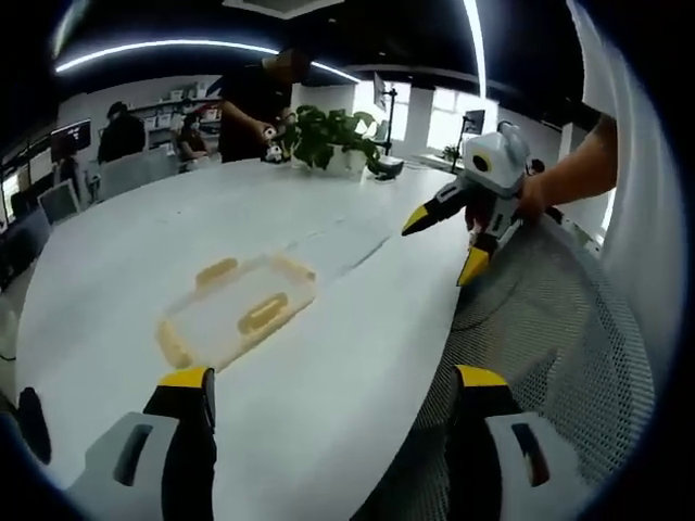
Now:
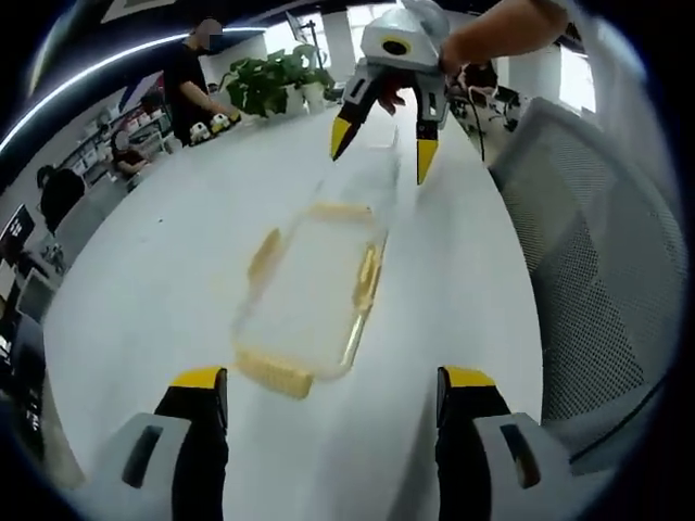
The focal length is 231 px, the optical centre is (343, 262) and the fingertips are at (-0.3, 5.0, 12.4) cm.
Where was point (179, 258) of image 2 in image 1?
[171, 247]
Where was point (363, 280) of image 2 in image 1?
[253, 316]
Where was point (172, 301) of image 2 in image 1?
[147, 273]
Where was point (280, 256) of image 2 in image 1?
[229, 280]
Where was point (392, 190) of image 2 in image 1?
[347, 269]
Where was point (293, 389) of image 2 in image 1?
[176, 361]
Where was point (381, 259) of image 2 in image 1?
[293, 315]
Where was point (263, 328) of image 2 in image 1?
[184, 319]
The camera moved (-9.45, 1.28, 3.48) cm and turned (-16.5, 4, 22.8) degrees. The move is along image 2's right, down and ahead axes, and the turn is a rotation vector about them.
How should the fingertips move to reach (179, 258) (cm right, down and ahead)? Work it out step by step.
In image 1: (171, 247)
Lens distortion: too large to triangulate
Depth by eye ≈ 26.1 cm
Right of the camera ≈ -22.8 cm
Down from the camera ≈ -0.5 cm
Offset = (right, down, depth) - fingertips = (-22.8, -0.5, 26.1) - (-0.3, 5.0, 12.4) = (-22.5, -5.5, 13.7) cm
Between the fingers? no
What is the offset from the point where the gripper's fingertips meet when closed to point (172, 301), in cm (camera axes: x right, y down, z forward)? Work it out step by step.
In image 1: (147, 273)
Lens distortion: too large to triangulate
Depth by eye ≈ 21.3 cm
Right of the camera ≈ -20.2 cm
Down from the camera ≈ 4.5 cm
Offset = (right, down, depth) - fingertips = (-20.2, 4.5, 21.3) - (-0.3, 5.0, 12.4) = (-19.9, -0.5, 8.9) cm
Between the fingers? no
